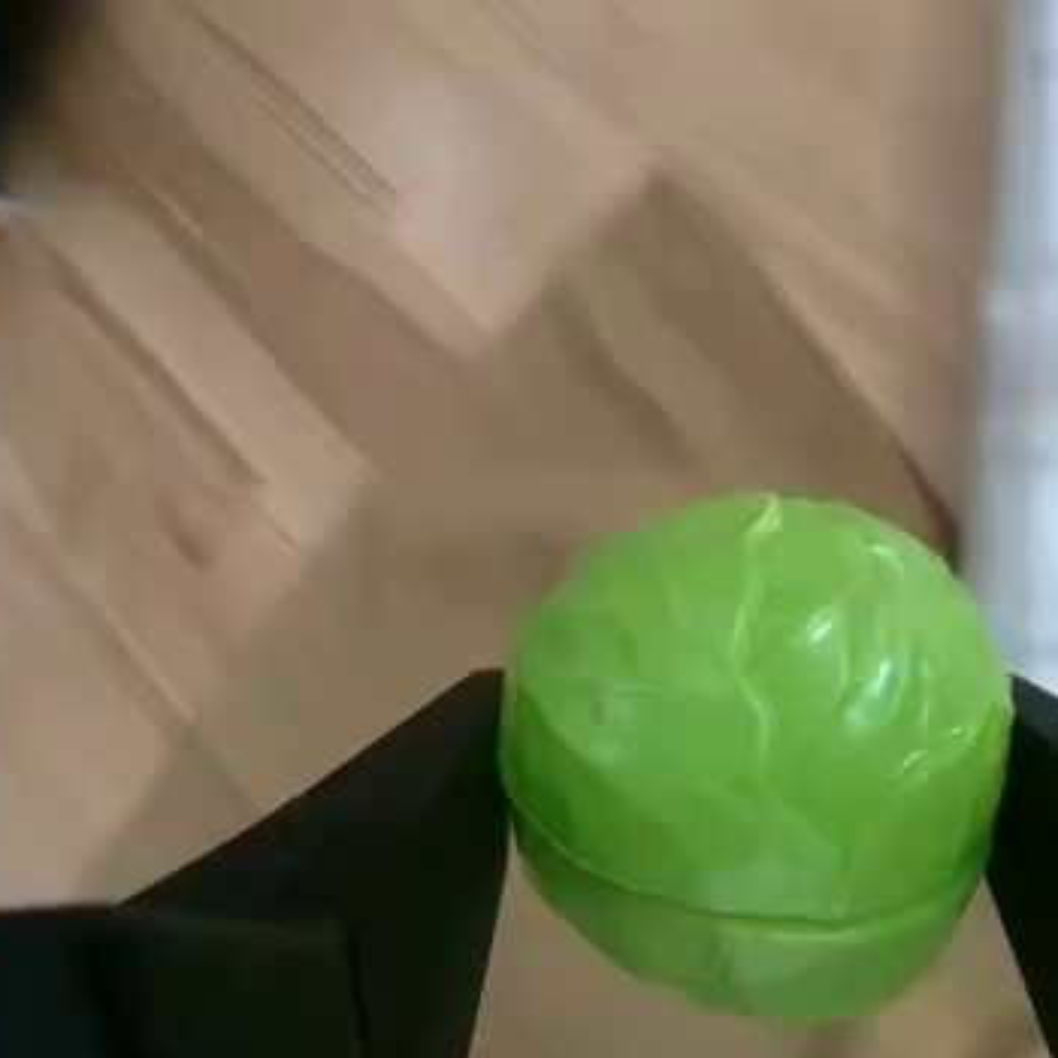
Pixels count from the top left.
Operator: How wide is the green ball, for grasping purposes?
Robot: around 46 millimeters
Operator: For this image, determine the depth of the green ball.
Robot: around 82 millimeters
